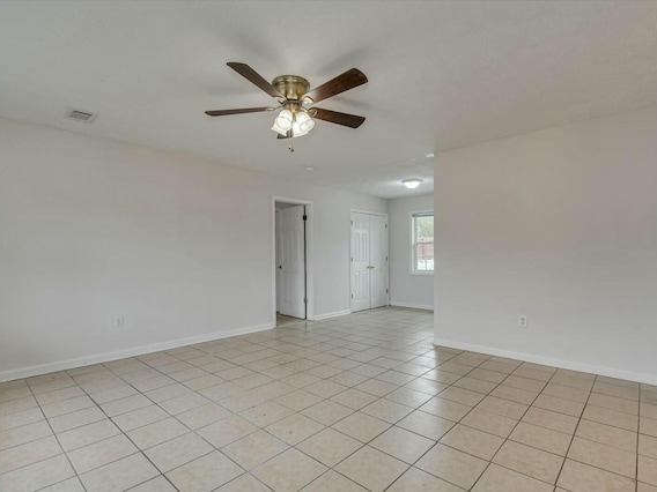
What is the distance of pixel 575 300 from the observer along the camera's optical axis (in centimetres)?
327

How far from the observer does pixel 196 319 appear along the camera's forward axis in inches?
179

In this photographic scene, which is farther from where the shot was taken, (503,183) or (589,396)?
(503,183)

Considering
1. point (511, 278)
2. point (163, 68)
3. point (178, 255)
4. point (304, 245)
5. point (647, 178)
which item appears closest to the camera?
point (163, 68)

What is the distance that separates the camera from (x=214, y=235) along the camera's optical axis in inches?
187

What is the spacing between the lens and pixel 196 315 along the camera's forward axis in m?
4.56

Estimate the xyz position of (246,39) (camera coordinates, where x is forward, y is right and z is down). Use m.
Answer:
(2.05, -0.49, -1.24)

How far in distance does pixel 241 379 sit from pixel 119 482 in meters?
1.45

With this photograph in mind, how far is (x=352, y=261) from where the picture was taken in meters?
6.77

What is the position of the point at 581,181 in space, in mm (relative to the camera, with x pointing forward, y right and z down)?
(3244, 2500, -634)

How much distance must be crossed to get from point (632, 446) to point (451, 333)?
2.19 m

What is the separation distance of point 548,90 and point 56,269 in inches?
190

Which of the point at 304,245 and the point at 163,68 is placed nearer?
the point at 163,68

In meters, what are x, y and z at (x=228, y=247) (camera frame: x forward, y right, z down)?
(4.92, -1.43, 0.03)

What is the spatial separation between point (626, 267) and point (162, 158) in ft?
16.8

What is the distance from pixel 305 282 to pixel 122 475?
4.31m

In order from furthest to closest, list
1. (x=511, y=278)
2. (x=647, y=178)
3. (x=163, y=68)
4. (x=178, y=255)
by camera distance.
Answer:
(x=178, y=255) → (x=511, y=278) → (x=647, y=178) → (x=163, y=68)

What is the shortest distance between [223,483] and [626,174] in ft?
13.1

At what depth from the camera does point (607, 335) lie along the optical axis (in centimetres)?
310

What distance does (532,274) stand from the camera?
3547 mm

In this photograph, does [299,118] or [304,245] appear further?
[304,245]

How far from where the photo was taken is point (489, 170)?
3.85 metres

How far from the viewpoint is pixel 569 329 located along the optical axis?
10.9ft
